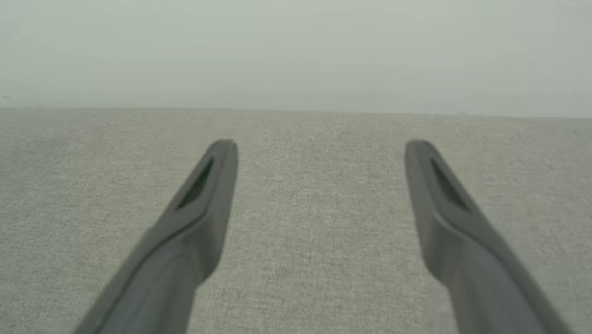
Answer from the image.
Depth comparison between pixel (294, 282) and pixel (374, 24): which is farther? Seen from the camera, of pixel (294, 282) and pixel (374, 24) the further one is pixel (374, 24).
closer to camera: pixel (431, 177) or pixel (294, 75)? Comparing pixel (431, 177) with pixel (294, 75), the nearer to the camera is pixel (431, 177).
Which of pixel (261, 222) and pixel (335, 23) is at the greater distance from the camera? Out of pixel (261, 222) and pixel (335, 23), the one further from the camera is pixel (335, 23).
Give the depth of pixel (88, 35) relative to the camera. Answer in inches. From the viewpoint of this photo, pixel (88, 35) is 25.4 inches away.
